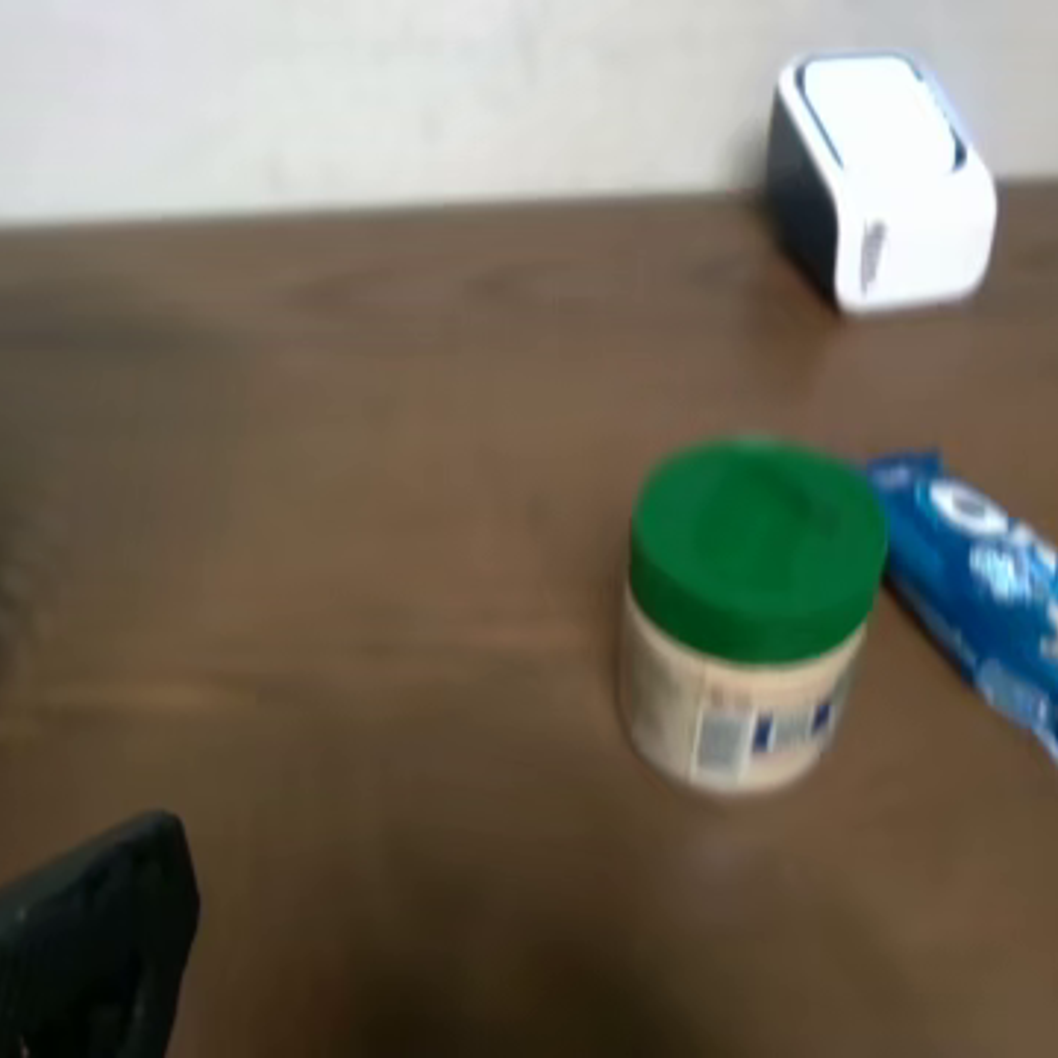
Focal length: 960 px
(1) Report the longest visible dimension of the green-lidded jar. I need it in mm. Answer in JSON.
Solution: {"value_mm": 100}
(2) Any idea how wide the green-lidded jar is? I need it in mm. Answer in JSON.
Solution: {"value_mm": 60}
